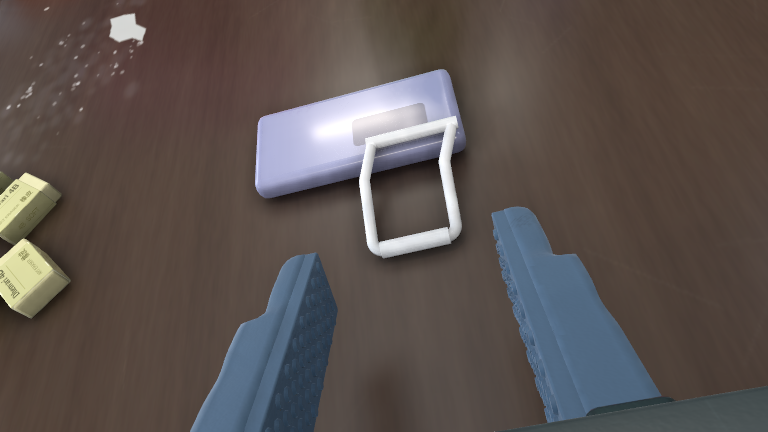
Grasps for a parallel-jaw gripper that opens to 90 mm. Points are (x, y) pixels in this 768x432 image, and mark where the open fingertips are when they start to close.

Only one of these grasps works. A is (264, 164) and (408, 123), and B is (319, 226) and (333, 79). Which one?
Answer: B

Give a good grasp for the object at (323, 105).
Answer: [[323, 206], [344, 90]]

